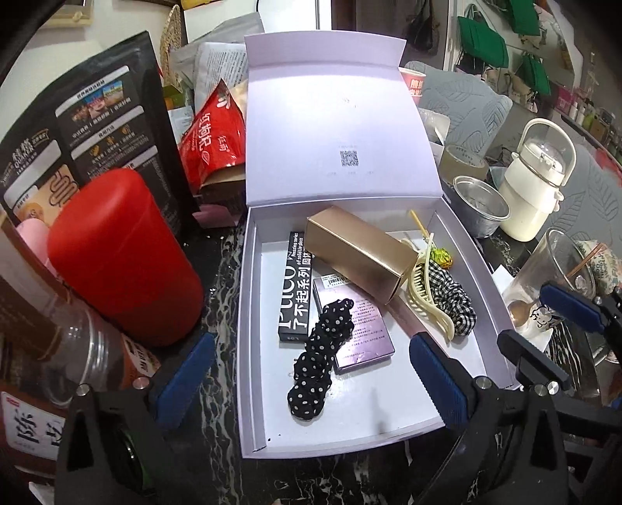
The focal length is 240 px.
lens-to-black polka-dot scrunchie at <319, 350> distance (cm)	16.8
the lilac flat box at <366, 334> observed depth (cm)	18.7
the gold carton at <358, 253> distance to camera (cm)	19.2
camera-nearest of pixel <470, 164> and pixel <323, 324>	pixel <323, 324>
closer: pixel <432, 216> or the checked scrunchie at <459, 307>	checked scrunchie at <459, 307>
sensor-to-open lilac gift box at <249, 311> distance (cm)	18.4
deeper of pixel <353, 114> and pixel <298, 448>	pixel <353, 114>
depth of the upright lid at <334, 117> (cm)	23.8
